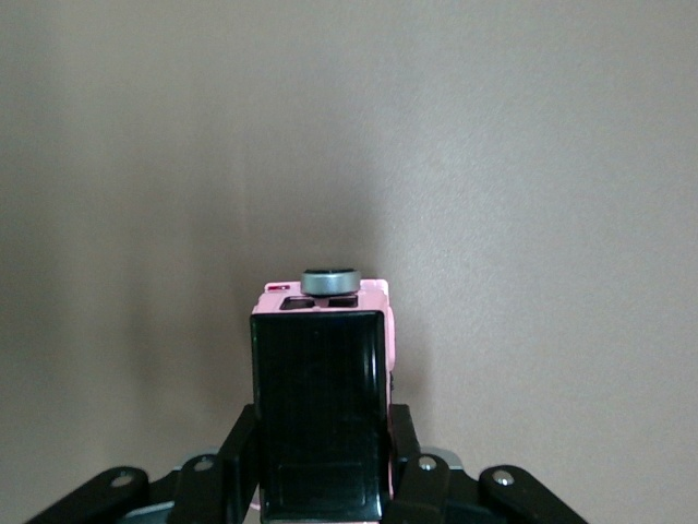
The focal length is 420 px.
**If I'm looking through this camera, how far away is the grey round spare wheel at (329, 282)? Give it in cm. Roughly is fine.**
13 cm

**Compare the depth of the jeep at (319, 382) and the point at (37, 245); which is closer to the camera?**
the jeep at (319, 382)

